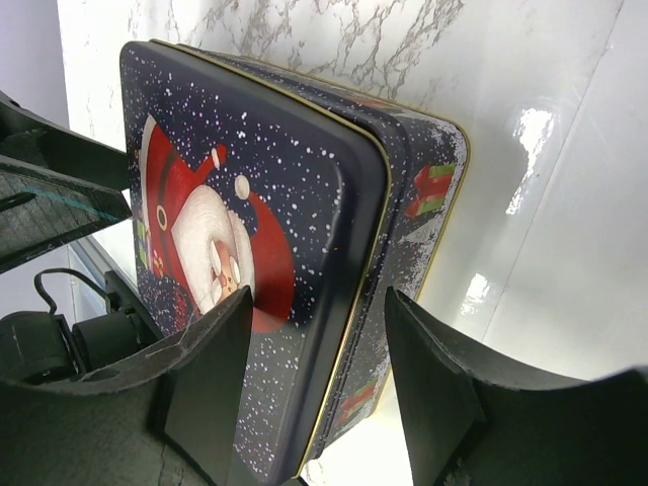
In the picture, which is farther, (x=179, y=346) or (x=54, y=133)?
(x=54, y=133)

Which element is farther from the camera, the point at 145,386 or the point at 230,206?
the point at 230,206

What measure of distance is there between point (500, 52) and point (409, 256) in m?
0.081

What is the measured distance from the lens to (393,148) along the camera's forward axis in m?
0.119

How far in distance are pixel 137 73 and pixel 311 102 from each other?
0.114 meters

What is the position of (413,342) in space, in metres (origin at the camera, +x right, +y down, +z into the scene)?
(0.024, 0.026, 0.105)

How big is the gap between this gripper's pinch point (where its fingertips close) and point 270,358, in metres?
0.031

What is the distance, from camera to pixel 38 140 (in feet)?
0.741

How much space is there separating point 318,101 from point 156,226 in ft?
0.425

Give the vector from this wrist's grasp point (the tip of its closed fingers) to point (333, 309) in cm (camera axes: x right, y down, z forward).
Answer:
(0.6, 0.1, -1.9)

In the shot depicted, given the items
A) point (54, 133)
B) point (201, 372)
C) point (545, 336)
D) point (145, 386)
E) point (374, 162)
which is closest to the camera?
point (145, 386)

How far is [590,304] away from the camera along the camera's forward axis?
5.31 inches

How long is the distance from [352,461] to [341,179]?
0.200m

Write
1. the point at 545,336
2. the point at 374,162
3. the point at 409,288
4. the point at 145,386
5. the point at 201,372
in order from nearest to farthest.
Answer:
the point at 145,386 → the point at 201,372 → the point at 374,162 → the point at 545,336 → the point at 409,288

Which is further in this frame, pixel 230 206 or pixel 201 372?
pixel 230 206

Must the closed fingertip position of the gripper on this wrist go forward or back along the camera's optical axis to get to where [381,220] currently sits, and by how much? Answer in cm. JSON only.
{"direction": "back", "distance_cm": 2.5}

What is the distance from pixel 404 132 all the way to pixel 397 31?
0.069m

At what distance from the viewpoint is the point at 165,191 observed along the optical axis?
0.197 m

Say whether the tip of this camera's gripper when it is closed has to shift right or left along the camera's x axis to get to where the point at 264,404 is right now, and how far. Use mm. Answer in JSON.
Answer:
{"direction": "left", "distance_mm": 22}

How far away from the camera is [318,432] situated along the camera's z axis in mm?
171

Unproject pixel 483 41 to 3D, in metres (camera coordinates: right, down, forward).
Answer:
(0.059, -0.074, 0.143)

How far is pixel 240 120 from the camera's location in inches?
5.43

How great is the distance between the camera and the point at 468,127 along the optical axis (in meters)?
0.153

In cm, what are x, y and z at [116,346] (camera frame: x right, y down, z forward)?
(-21.8, 10.9, 41.7)

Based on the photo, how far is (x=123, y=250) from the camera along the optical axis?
0.468 metres

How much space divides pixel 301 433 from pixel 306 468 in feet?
0.475

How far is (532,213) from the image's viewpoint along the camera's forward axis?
14.3 cm
